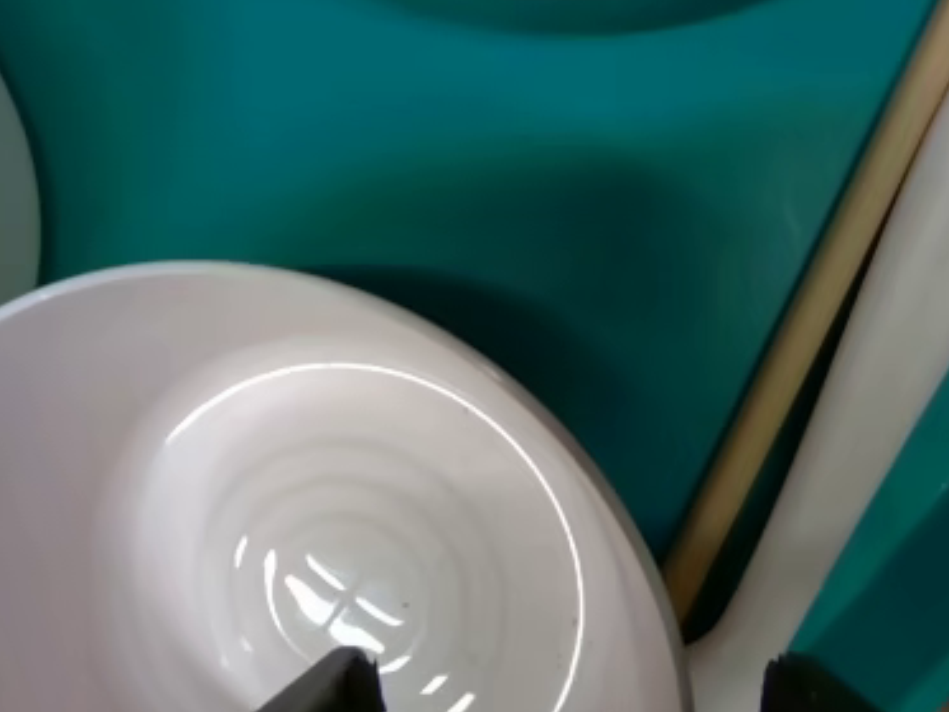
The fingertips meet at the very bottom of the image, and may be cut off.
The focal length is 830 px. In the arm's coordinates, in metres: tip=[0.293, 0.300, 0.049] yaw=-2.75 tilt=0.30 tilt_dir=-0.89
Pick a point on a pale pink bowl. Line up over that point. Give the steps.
Pale pink bowl: pixel (220, 573)
Going straight down, the gripper lands at: (592, 559)
Error right in the image ≈ -0.067 m
Error up in the image ≈ -0.006 m
Image right, in the arm's axes = (cos(yaw), sin(yaw)) = (cos(-2.75), sin(-2.75)) = (-0.924, -0.382)
Image up, in the arm's axes = (-sin(yaw), cos(yaw)) = (0.382, -0.924)
Move = error right × image right + error up × image up = -0.067 × (-0.924, -0.382) + (-0.006) × (0.382, -0.924) = (0.060, 0.031) m
Goal = tip + move = (0.293, 0.300) + (0.060, 0.031) = (0.353, 0.331) m
Length of the move = √(0.060² + 0.031²) = 0.068 m
Lined up to begin with (within 0.02 m)? 0.068 ≥ 0.02, so no
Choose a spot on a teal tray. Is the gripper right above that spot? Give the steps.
Teal tray: pixel (522, 169)
Going straight down, the gripper lands at: (592, 559)
Error right in the image ≈ -0.012 m
Error up in the image ≈ 0.066 m
Image right, in the arm's axes = (cos(yaw), sin(yaw)) = (cos(-2.75), sin(-2.75)) = (-0.924, -0.382)
Image up, in the arm's axes = (-sin(yaw), cos(yaw)) = (0.382, -0.924)
Move = error right × image right + error up × image up = -0.012 × (-0.924, -0.382) + 0.066 × (0.382, -0.924) = (0.036, -0.056) m
Goal = tip + move = (0.293, 0.300) + (0.036, -0.056) = (0.329, 0.244) m
Length of the move = √(0.036² + (-0.056)²) = 0.067 m
Lined up (within 0.02 m)? 0.067 ≥ 0.02, so no
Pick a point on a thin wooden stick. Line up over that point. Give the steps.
Thin wooden stick: pixel (825, 280)
Going straight down, the gripper lands at: (592, 559)
Error right in the image ≈ 0.037 m
Error up in the image ≈ 0.048 m
Image right, in the arm's axes = (cos(yaw), sin(yaw)) = (cos(-2.75), sin(-2.75)) = (-0.924, -0.382)
Image up, in the arm's axes = (-sin(yaw), cos(yaw)) = (0.382, -0.924)
Move = error right × image right + error up × image up = 0.037 × (-0.924, -0.382) + 0.048 × (0.382, -0.924) = (-0.016, -0.058) m
Goal = tip + move = (0.293, 0.300) + (-0.016, -0.058) = (0.277, 0.242) m
Length of the move = √((-0.016)² + (-0.058)²) = 0.060 m
Lined up to begin with (within 0.02 m)? 0.060 ≥ 0.02, so no
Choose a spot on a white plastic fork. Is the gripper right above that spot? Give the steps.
White plastic fork: pixel (932, 321)
Going straight down, the gripper lands at: (592, 559)
Error right in the image ≈ 0.052 m
Error up in the image ≈ 0.041 m
Image right, in the arm's axes = (cos(yaw), sin(yaw)) = (cos(-2.75), sin(-2.75)) = (-0.924, -0.382)
Image up, in the arm's axes = (-sin(yaw), cos(yaw)) = (0.382, -0.924)
Move = error right × image right + error up × image up = 0.052 × (-0.924, -0.382) + 0.041 × (0.382, -0.924) = (-0.032, -0.058) m
Goal = tip + move = (0.293, 0.300) + (-0.032, -0.058) = (0.261, 0.242) m
Length of the move = √((-0.032)² + (-0.058)²) = 0.066 m
Lined up (within 0.02 m)? 0.066 ≥ 0.02, so no
